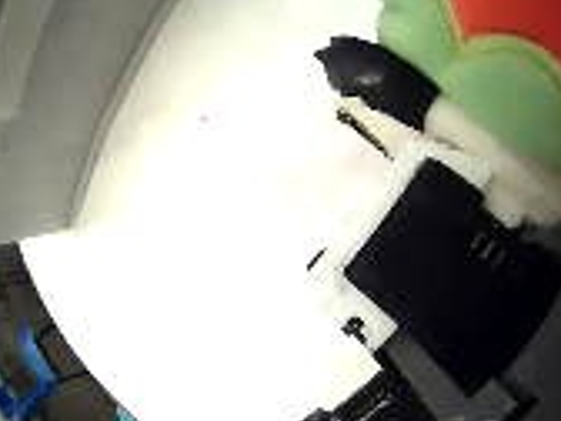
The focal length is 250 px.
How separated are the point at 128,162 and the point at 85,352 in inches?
9.74

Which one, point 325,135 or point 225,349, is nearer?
point 325,135

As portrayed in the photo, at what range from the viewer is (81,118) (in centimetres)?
14.4

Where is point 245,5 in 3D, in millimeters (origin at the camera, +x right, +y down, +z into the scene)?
(-18, -128, 130)

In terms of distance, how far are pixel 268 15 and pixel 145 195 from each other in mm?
143

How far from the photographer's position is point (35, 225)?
0.151 m

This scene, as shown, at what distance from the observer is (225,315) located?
152 millimetres

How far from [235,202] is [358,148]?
0.073 metres

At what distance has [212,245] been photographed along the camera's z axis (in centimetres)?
15.0

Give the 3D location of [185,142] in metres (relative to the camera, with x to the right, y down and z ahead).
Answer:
(-0.059, -0.044, 0.149)

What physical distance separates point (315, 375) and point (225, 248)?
0.099m

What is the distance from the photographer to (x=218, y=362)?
158 mm

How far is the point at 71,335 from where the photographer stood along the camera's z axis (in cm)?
22.3

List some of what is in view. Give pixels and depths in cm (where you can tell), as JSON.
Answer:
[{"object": "grey container", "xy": [35, 5]}, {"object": "white table", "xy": [185, 272], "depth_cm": 15.8}]

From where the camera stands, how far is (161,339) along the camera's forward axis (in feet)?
0.566

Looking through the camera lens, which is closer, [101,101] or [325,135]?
[325,135]

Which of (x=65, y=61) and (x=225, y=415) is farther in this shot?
(x=225, y=415)

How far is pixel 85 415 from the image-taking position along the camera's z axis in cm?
167.9
